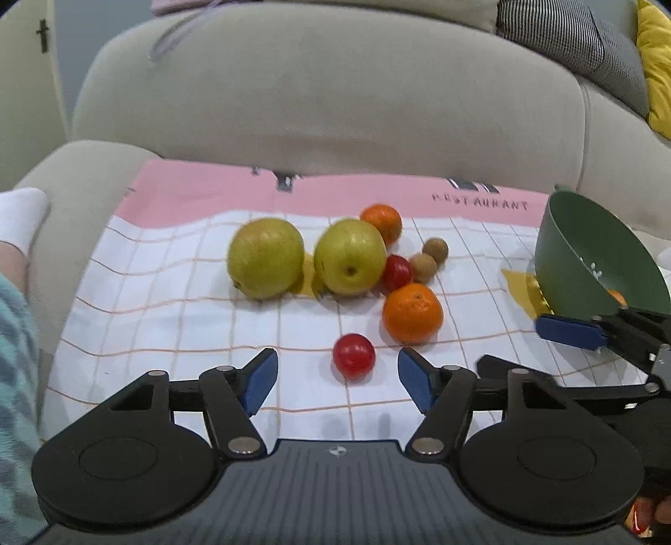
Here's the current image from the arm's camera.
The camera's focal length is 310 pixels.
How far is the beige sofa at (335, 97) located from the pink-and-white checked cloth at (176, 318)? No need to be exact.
Approx. 355 millimeters

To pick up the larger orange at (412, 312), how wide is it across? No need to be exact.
Approx. 45 millimeters

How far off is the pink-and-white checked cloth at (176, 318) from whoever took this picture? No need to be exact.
Approx. 240 millimeters

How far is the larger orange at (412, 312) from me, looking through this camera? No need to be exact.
Approx. 218 millimeters

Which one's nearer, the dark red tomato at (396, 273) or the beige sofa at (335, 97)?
The dark red tomato

